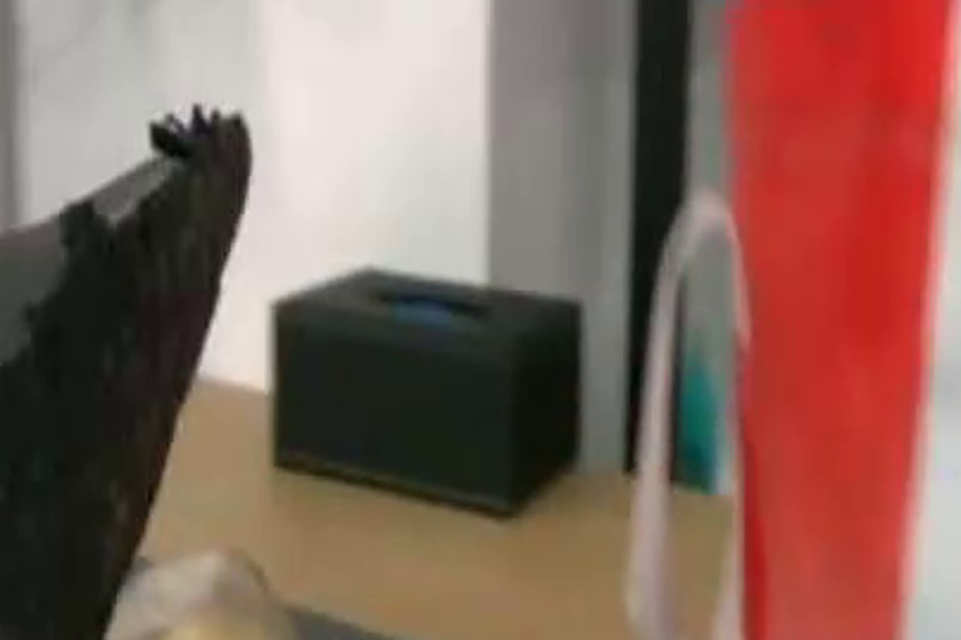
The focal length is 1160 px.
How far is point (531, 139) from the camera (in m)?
0.990
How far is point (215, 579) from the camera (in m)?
0.528
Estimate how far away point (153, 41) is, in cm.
106.6
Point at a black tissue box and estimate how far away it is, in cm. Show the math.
Location: (419, 386)
Edge pixels: (275, 366), (578, 413)
Apparent size = √((578 − 275)² + (413 − 366)²) = 307 px
Actual size ≈ 22.7 cm
Distance from the camera = focal length × actual size ÷ apparent size = 1160 × 22.7 ÷ 307 = 85.8 cm
